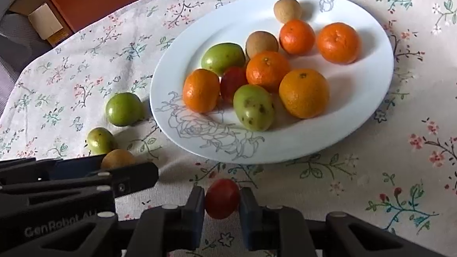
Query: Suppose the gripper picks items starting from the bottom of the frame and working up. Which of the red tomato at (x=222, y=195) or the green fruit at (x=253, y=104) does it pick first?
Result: the red tomato
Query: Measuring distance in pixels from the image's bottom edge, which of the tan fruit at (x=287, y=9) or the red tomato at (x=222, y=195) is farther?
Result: the tan fruit
